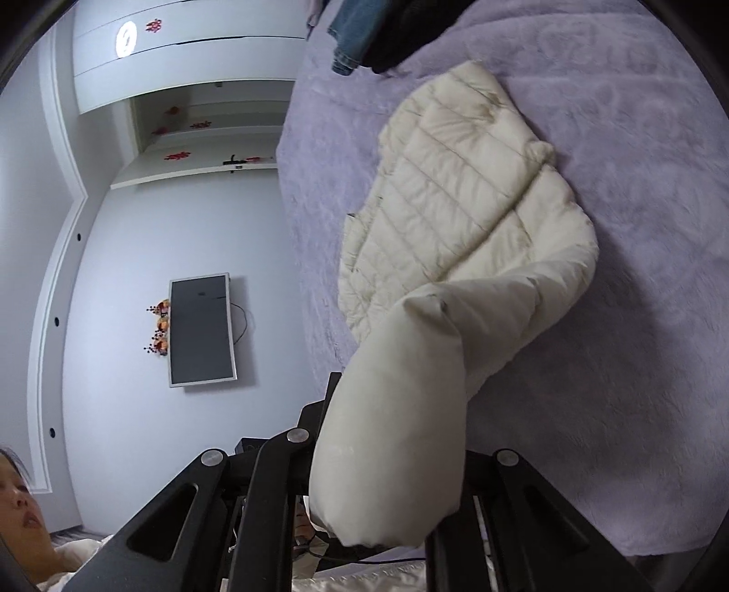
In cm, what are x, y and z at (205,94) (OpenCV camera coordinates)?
(-189.9, -273.2, 235.4)

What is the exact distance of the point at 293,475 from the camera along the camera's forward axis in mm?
65

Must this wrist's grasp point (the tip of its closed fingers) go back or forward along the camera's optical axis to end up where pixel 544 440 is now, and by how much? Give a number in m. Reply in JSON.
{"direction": "forward", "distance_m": 0.054}

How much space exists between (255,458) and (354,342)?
0.516 meters

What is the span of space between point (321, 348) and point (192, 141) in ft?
8.905

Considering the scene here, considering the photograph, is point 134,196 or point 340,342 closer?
point 340,342

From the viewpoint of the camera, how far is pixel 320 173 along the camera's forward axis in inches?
28.15

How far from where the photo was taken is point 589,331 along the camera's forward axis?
0.151 metres

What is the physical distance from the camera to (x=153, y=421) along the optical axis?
121.1 cm

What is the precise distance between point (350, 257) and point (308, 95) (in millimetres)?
767

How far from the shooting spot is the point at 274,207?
2082 mm

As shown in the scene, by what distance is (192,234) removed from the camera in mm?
1769

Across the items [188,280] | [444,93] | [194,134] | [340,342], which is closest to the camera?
[444,93]

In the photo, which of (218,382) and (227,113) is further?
(227,113)

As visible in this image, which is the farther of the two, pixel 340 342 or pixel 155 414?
pixel 155 414

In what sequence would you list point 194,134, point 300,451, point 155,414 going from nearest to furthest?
point 300,451, point 155,414, point 194,134

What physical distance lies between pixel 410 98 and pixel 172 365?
5.461 feet

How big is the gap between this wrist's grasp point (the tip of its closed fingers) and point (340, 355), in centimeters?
55.3

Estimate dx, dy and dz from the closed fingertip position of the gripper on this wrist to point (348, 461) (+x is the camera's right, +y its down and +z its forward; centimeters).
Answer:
(-0.3, -0.2, -7.1)

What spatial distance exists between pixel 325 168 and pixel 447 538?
2.523 ft

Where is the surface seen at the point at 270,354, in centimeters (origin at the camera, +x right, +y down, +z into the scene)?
(-51.4, 26.9, 163.3)

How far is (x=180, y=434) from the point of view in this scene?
4.086 ft

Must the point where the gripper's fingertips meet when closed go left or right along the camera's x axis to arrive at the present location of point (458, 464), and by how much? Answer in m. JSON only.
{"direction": "right", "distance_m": 0.024}

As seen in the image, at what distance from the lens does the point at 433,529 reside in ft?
0.158

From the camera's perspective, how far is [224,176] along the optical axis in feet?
6.736

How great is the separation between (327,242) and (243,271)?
130.9 cm

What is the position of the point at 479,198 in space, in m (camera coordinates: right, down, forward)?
(0.106, -0.095, 0.209)
